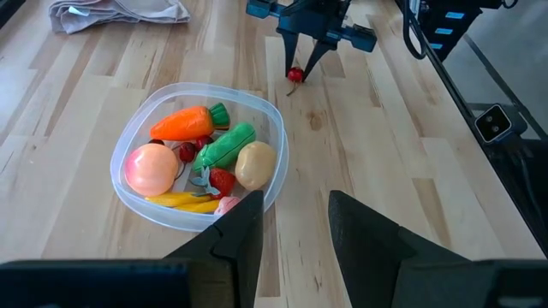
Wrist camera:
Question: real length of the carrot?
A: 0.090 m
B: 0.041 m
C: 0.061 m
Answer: A

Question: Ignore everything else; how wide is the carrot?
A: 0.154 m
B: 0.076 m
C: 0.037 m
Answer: C

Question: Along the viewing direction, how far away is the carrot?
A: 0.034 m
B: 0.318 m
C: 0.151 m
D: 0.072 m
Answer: B

